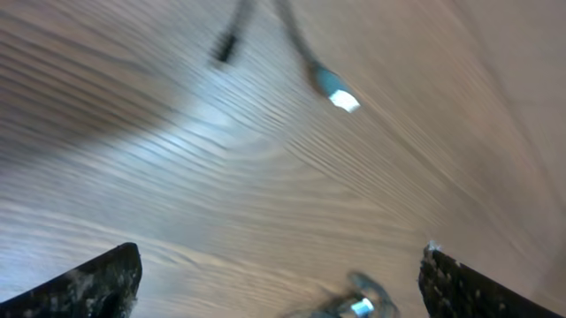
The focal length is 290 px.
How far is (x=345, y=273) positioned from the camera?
1.303ft

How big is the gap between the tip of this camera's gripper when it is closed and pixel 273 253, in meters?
0.238

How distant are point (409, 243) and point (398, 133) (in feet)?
0.650

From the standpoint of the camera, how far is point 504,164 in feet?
1.765

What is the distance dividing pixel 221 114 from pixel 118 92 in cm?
7.8

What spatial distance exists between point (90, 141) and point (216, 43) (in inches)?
4.67

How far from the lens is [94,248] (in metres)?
0.228

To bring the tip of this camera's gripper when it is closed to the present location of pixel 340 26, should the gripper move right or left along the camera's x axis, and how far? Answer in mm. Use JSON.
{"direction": "right", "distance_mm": 56}

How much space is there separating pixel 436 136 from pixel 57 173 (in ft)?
1.413

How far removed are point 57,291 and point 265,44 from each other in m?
0.226

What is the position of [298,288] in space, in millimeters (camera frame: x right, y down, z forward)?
(18, 162, 360)

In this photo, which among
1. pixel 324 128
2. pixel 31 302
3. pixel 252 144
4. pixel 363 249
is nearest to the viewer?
pixel 31 302

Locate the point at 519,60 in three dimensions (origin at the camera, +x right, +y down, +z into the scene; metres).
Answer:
(0.314, -0.132, 0.379)

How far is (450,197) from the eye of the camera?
1.559 ft

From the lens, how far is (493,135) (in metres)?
0.485

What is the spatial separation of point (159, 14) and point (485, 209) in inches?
24.74

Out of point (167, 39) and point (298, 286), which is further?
point (298, 286)

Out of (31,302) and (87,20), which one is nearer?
(31,302)

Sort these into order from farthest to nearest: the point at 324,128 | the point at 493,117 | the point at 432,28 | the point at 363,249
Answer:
the point at 493,117 → the point at 363,249 → the point at 432,28 → the point at 324,128

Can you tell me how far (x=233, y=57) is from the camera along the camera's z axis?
0.237m

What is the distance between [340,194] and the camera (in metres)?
0.345

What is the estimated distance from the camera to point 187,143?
0.239m

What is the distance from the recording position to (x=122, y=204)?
9.00 inches

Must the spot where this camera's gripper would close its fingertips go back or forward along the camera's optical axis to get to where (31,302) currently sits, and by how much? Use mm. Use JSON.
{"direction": "back", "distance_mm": 35}

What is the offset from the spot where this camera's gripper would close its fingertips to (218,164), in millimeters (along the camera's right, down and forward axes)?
(-57, -29, 163)

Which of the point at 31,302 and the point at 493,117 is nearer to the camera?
the point at 31,302

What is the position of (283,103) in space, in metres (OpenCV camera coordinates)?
(0.000, -0.053, 0.272)
